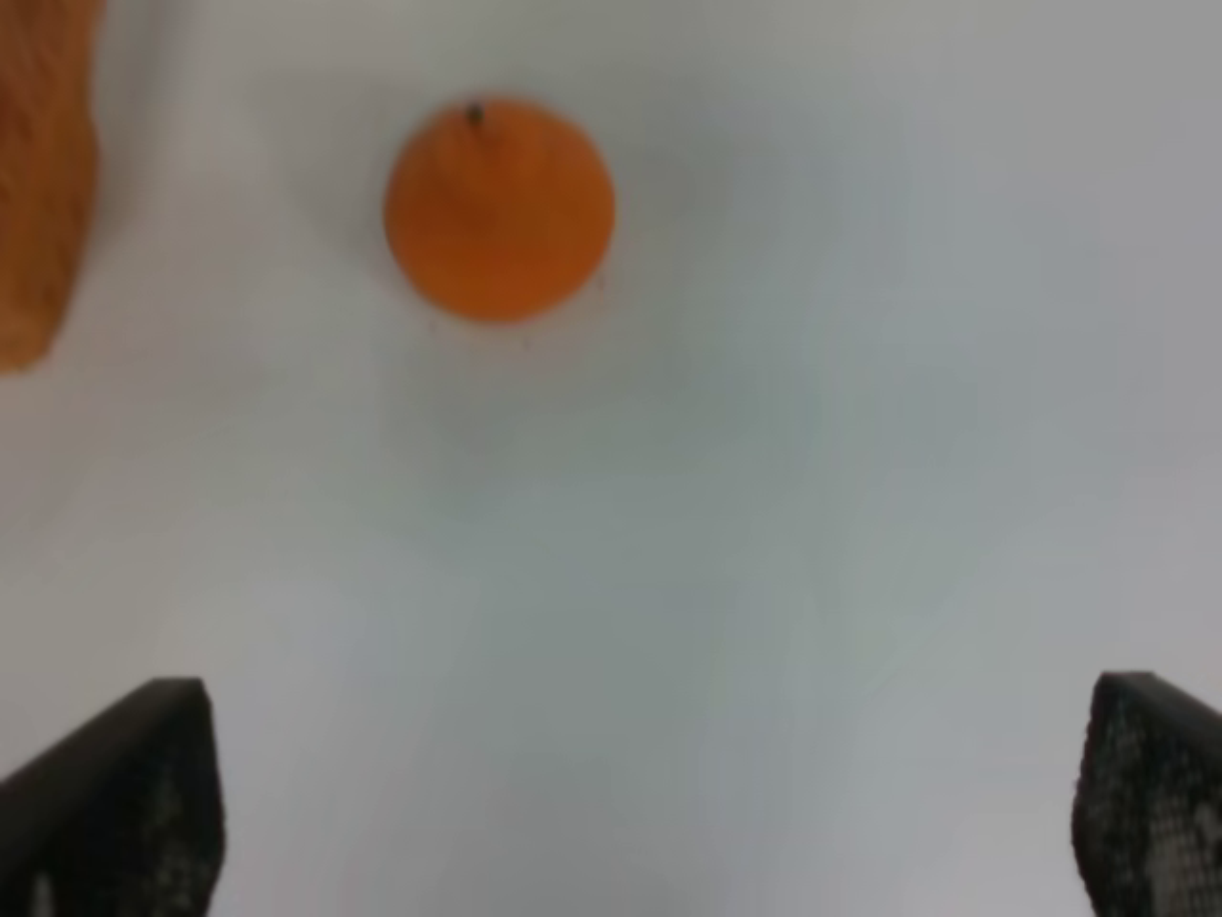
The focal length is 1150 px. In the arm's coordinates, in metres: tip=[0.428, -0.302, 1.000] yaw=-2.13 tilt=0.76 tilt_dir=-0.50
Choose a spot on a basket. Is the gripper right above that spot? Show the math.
Basket: at (39, 174)
Spot straight below the gripper: (671, 865)
Error right in the picture ~ -0.208 m
Error up in the picture ~ 0.220 m
Picture right, in the arm's axes = (cos(yaw), sin(yaw)) = (cos(-2.13), sin(-2.13)) = (-0.531, -0.848)
Picture up, in the arm's axes = (-sin(yaw), cos(yaw)) = (0.848, -0.531)
Move = error right * picture right + error up * picture up = -0.208 * (-0.531, -0.848) + 0.220 * (0.848, -0.531) = (0.297, 0.060) m
Goal = tip + move = (0.428, -0.302) + (0.297, 0.060) = (0.725, -0.242) m
Distance to move = sqrt(0.297**2 + 0.060**2) = 0.303 m
Lined up (within 0.02 m)? 0.303 >= 0.02, so no
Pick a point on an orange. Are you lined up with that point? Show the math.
Orange: at (501, 207)
Spot straight below the gripper: (671, 865)
Error right in the picture ~ -0.051 m
Error up in the picture ~ 0.208 m
Picture right, in the arm's axes = (cos(yaw), sin(yaw)) = (cos(-2.13), sin(-2.13)) = (-0.531, -0.848)
Picture up, in the arm's axes = (-sin(yaw), cos(yaw)) = (0.848, -0.531)
Move = error right * picture right + error up * picture up = -0.051 * (-0.531, -0.848) + 0.208 * (0.848, -0.531) = (0.203, -0.067) m
Goal = tip + move = (0.428, -0.302) + (0.203, -0.067) = (0.631, -0.369) m
Distance to move = sqrt(0.203**2 + (-0.067)**2) = 0.214 m
Lined up (within 0.02 m)? 0.214 >= 0.02, so no
